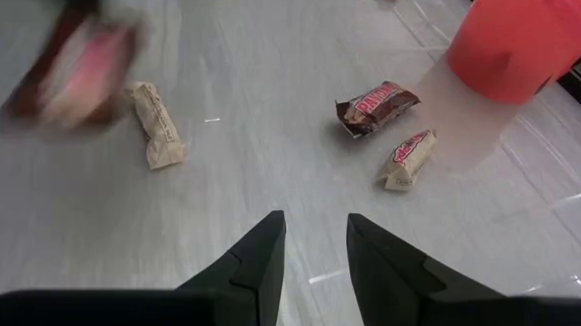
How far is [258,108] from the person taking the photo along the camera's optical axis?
10.81 inches

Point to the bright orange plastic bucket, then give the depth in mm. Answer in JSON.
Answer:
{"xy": [523, 40], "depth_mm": 297}

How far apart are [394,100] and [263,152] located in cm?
12.4

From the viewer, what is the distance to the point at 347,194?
24.2cm

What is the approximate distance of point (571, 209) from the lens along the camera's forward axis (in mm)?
280

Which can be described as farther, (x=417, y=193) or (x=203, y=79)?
(x=203, y=79)

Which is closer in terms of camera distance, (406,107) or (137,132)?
(137,132)

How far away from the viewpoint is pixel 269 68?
0.307 meters

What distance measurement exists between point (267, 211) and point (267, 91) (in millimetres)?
119

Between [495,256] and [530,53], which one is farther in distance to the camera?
[530,53]

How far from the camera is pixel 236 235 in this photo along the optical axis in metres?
0.207

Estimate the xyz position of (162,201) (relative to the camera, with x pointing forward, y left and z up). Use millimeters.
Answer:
(210, 85, -26)

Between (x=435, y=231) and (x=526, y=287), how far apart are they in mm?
71

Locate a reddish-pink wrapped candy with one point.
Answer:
[76,64]

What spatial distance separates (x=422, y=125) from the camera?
11.99 inches

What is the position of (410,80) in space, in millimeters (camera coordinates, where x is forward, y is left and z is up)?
(341, -126, 88)

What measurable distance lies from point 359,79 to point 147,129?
0.206 meters

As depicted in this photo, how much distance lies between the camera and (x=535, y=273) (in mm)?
234

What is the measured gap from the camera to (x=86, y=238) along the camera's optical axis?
18.7 cm
